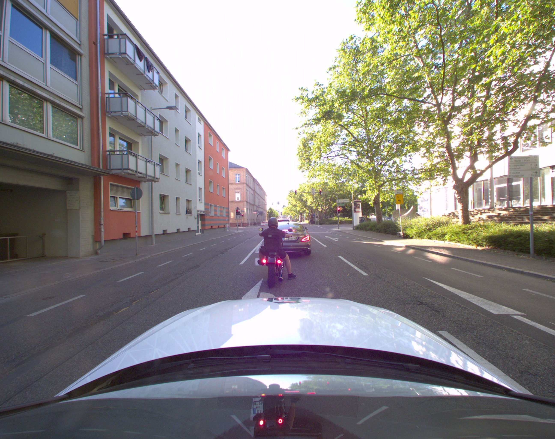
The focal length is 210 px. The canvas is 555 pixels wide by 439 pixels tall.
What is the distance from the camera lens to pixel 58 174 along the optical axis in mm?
8078

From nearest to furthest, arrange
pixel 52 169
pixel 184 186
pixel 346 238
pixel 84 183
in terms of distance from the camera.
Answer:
pixel 52 169 → pixel 84 183 → pixel 346 238 → pixel 184 186

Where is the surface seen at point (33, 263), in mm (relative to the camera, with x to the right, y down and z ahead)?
(-9076, 1619, 7610)

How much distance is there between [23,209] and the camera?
29.8 feet

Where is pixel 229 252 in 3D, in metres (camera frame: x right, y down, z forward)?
(-2.50, 1.64, 10.04)

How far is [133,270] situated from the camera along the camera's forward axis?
6982mm

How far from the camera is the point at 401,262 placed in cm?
729

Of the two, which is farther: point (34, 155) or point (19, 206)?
point (19, 206)

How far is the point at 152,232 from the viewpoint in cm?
1304

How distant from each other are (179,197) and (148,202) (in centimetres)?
387

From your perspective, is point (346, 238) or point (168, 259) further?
point (346, 238)

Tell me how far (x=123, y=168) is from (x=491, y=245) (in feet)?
56.1

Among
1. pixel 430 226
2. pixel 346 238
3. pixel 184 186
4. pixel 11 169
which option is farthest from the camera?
pixel 184 186

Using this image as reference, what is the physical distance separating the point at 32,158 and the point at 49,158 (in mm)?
390

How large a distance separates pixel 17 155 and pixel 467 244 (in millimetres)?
17594

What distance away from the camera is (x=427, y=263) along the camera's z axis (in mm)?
7021

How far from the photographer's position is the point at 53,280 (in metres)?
5.82

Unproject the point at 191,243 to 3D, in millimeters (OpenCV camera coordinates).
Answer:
(-6260, 1740, 14535)

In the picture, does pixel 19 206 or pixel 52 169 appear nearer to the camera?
pixel 52 169

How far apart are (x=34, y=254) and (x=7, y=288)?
18.2ft

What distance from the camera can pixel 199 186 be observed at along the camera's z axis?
68.9ft

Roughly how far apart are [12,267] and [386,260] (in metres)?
12.8

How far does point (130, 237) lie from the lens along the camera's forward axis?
11565 millimetres
